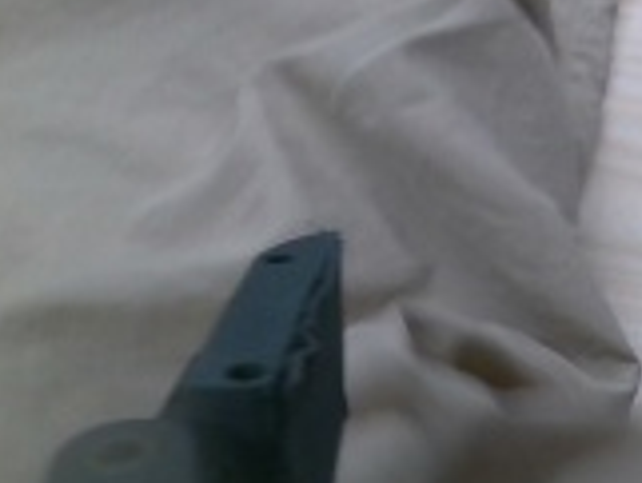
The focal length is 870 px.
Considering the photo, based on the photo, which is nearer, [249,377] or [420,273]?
[249,377]

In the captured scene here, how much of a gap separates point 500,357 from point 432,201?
0.042 meters

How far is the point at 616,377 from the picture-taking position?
18.7 centimetres

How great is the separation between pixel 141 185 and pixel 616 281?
131 millimetres

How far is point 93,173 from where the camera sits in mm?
256

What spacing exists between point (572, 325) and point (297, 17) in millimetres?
138

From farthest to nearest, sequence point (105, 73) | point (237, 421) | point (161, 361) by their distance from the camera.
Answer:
point (105, 73)
point (161, 361)
point (237, 421)

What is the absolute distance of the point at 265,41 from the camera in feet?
0.895

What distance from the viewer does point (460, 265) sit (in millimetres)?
205

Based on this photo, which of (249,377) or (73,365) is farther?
(73,365)

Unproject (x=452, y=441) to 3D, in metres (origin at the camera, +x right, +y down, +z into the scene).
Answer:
(0.028, 0.042, 0.182)

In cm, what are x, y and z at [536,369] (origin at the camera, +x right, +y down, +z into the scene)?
(4.8, 2.8, 18.7)

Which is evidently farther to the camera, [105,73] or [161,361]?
[105,73]

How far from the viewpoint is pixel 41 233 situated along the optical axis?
0.803ft

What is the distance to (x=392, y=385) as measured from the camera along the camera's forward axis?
0.188 metres

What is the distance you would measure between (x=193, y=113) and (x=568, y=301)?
4.96 inches

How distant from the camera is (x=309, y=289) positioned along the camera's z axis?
0.313 ft

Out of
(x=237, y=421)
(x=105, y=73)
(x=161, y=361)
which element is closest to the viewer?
(x=237, y=421)

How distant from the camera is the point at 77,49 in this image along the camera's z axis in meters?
0.289

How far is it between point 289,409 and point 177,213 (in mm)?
161

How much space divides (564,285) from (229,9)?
0.150 metres

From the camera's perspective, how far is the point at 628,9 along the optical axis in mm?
263

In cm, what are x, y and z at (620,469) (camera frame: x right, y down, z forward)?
(6.3, 4.8, 17.4)
